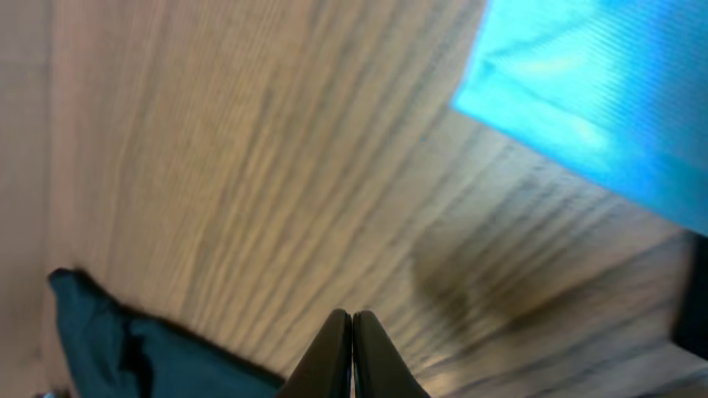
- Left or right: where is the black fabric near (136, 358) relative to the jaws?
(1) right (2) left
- 2
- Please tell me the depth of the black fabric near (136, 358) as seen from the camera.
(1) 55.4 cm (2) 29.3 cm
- 2
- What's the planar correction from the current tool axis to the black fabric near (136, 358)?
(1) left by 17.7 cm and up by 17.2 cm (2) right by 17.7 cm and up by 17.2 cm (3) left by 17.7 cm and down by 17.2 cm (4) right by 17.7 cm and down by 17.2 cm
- 3
